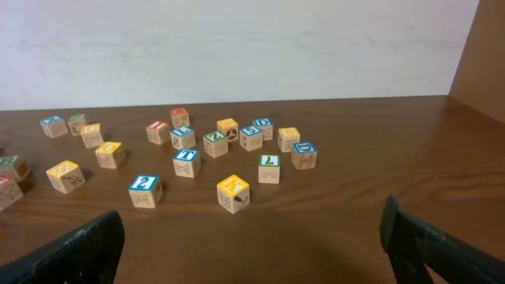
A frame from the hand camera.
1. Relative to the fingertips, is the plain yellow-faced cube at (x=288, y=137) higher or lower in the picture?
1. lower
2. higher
2. higher
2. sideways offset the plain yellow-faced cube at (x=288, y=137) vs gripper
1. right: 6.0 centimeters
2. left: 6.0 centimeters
1. right: 6.0 centimeters
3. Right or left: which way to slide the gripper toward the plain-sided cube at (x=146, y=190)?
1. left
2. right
1. left
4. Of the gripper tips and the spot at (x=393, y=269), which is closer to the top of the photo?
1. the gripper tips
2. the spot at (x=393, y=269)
1. the gripper tips
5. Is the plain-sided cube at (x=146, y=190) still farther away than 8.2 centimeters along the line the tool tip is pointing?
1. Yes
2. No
1. Yes
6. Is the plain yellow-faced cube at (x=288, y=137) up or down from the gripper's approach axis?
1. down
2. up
1. down
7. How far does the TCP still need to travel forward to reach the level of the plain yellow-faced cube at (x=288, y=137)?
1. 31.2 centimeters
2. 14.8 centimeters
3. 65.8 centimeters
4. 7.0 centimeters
1. 31.2 centimeters
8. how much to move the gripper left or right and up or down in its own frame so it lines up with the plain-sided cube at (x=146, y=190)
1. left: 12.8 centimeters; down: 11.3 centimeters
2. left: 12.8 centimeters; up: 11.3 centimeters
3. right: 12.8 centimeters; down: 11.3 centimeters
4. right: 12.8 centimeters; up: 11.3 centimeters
1. left: 12.8 centimeters; down: 11.3 centimeters
